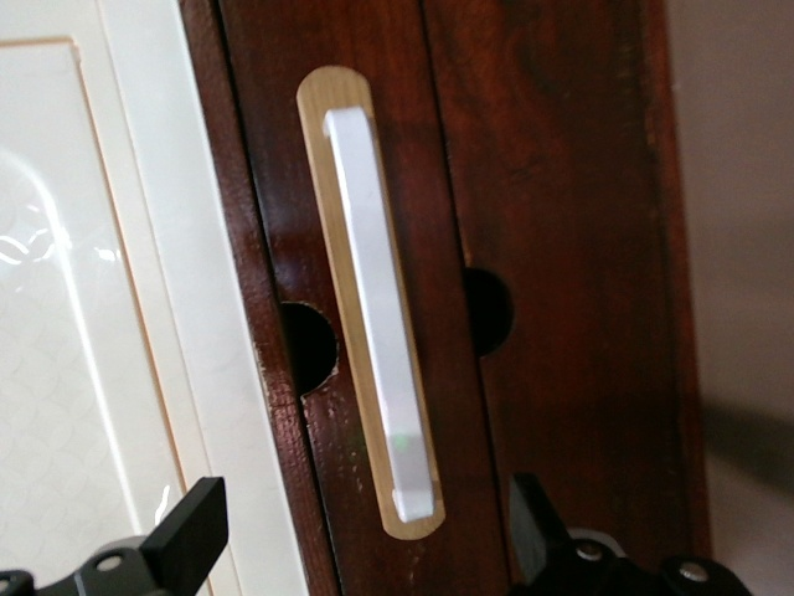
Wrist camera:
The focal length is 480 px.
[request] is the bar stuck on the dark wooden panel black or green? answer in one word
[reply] white
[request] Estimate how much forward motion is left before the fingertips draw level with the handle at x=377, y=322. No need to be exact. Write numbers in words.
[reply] Two centimetres.
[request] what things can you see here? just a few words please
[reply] dark wood panels, a handle, a glossy pale panel, a wall, gripper fingers
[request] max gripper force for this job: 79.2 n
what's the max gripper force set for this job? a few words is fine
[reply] 79.2 n
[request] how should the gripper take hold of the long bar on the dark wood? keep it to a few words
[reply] grip across its middle, then pull gently
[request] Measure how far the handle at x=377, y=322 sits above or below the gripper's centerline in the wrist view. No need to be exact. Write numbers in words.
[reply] Four centimetres up.
